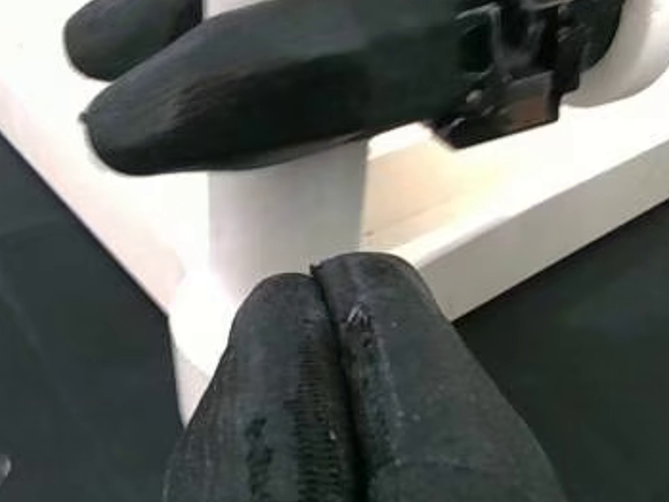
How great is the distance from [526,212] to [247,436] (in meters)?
0.170

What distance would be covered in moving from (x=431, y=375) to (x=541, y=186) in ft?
0.562

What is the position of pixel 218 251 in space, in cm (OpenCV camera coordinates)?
(-2.5, 0.0, 16.8)

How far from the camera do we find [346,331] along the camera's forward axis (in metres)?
0.076

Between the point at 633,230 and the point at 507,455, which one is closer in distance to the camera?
the point at 507,455

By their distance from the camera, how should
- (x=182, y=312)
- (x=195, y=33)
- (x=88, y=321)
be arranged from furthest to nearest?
(x=88, y=321) > (x=182, y=312) > (x=195, y=33)

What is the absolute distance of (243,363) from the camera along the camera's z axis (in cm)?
7.2

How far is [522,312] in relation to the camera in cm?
26.2

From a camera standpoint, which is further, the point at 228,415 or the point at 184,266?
the point at 184,266

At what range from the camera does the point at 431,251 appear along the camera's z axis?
7.84 inches

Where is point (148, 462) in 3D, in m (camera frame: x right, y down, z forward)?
(-0.047, 0.053, 0.195)

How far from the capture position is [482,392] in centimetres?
6.9

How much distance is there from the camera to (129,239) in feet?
0.787

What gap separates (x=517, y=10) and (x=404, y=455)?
0.301 ft

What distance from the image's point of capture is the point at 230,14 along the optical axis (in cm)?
11.9

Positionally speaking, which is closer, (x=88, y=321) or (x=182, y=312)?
(x=182, y=312)

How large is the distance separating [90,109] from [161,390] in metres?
0.115

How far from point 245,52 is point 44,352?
0.465ft

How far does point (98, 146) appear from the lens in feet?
0.385

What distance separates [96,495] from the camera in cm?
18.6

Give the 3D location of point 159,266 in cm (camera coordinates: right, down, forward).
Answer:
(-5.1, 0.5, 22.5)

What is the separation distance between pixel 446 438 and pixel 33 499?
0.151 meters

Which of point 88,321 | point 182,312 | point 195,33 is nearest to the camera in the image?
point 195,33
